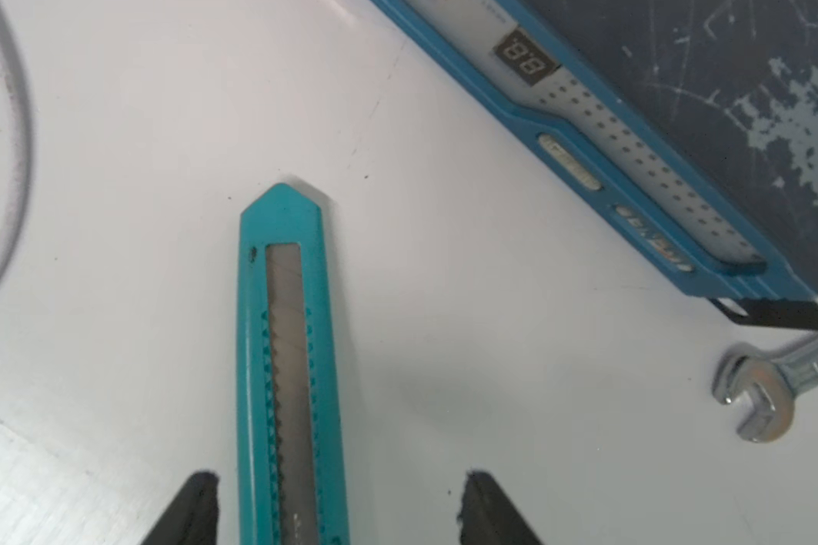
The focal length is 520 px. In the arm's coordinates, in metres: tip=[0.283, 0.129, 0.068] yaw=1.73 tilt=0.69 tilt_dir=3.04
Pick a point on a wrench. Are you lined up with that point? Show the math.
Wrench: at (778, 375)
Spot straight below the gripper: (304, 440)
Gap right in the picture: about 0.164 m
Gap up in the picture: about 0.013 m
Picture right, in the arm's axes = (cos(yaw), sin(yaw)) = (cos(1.73), sin(1.73)) = (-0.159, 0.987)
Picture up, in the arm's axes = (-sin(yaw), cos(yaw)) = (-0.987, -0.159)
Move = gap right * picture right + gap up * picture up = 0.164 * (-0.159, 0.987) + 0.013 * (-0.987, -0.159) = (-0.039, 0.160) m
Target = tip + move = (0.283, 0.129) + (-0.039, 0.160) = (0.244, 0.289) m
Distance to move = sqrt((-0.039)^2 + 0.160^2) = 0.165 m
Lined up (within 0.02 m)? 0.165 >= 0.02, so no
